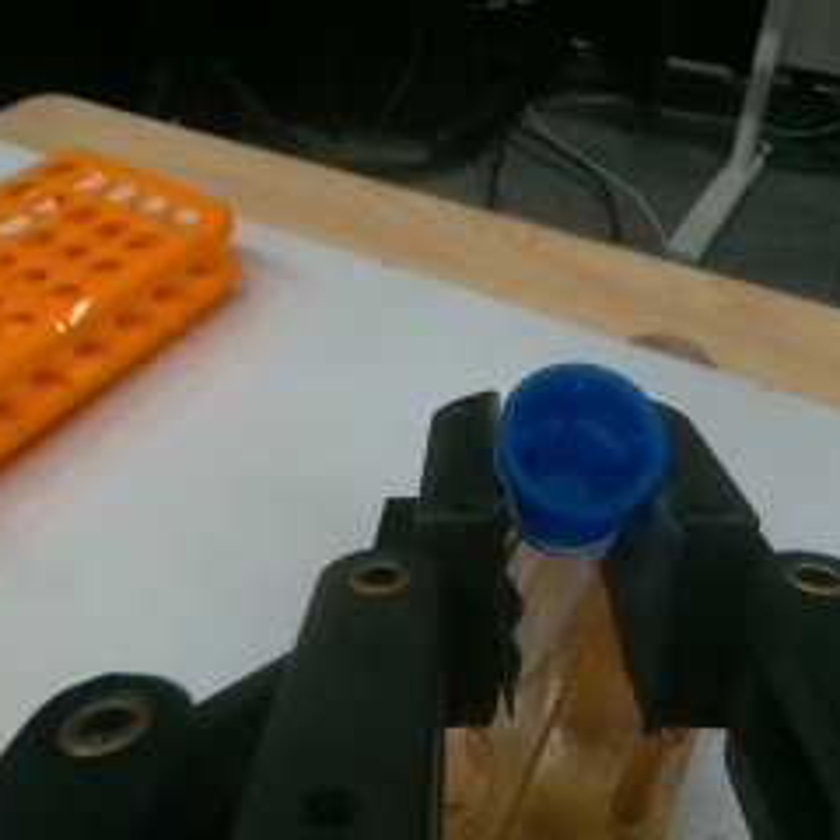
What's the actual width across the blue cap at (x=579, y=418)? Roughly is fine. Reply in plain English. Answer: About 2 cm, judging by the image.
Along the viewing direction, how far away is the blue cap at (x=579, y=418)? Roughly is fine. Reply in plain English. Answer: That's 10 cm.
